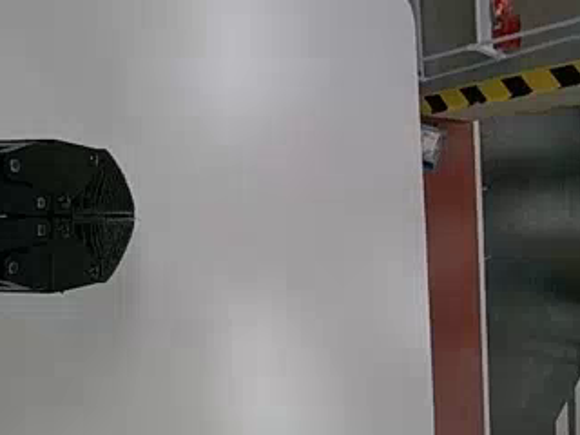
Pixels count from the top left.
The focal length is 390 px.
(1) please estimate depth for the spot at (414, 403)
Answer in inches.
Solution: Approximately 22.5 inches.
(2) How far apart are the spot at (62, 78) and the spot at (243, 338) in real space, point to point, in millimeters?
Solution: approx 267 millimeters
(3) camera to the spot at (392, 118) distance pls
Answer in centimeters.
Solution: Looks like 53.0 centimeters.
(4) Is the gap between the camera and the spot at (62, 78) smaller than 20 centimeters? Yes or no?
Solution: No.
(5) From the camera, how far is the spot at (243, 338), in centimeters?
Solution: The spot at (243, 338) sits about 37.5 centimeters away.
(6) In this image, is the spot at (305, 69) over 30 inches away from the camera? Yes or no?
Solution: No.
